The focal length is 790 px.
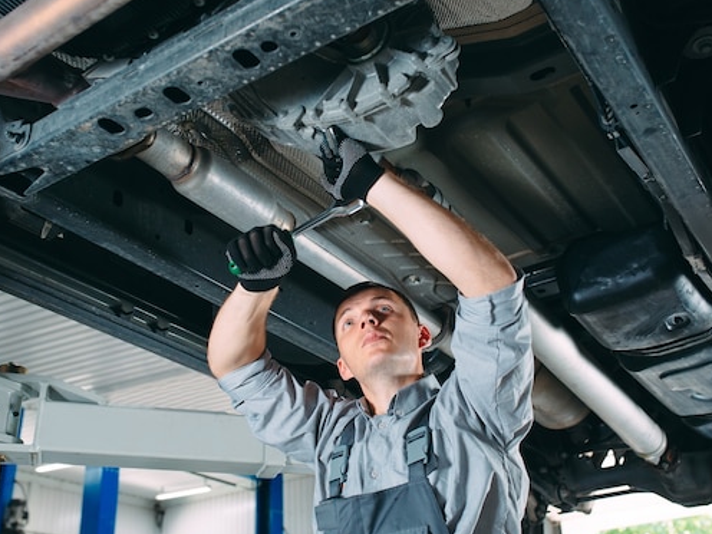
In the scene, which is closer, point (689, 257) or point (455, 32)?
point (455, 32)

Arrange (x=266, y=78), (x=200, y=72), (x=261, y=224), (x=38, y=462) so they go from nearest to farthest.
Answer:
1. (x=200, y=72)
2. (x=266, y=78)
3. (x=261, y=224)
4. (x=38, y=462)

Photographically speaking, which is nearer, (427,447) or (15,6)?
(15,6)

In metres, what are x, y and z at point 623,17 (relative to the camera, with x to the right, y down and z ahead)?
(0.41, -0.38, 1.23)

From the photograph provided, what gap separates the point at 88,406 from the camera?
2195 mm

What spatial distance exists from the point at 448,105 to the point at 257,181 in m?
0.45

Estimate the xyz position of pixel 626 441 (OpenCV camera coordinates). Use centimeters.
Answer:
(109, 70, 318)

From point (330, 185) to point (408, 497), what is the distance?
22.8 inches

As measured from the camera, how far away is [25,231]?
1781 millimetres

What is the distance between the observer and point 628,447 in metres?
3.53

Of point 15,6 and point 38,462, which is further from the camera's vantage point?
point 38,462

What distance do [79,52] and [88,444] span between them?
1.25m

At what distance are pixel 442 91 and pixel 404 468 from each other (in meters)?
0.69

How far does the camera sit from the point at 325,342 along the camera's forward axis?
7.04 feet

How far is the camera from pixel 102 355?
4.71 meters

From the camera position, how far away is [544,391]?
2962 mm

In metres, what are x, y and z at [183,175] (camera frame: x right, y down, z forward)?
(-0.34, -0.18, 1.55)

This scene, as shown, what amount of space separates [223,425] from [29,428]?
4.49 m

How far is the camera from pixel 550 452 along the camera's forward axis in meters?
3.82

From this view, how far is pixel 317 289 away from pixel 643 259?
860mm

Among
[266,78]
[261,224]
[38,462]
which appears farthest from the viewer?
[38,462]

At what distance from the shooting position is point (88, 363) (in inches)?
191

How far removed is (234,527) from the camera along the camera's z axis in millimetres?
10430
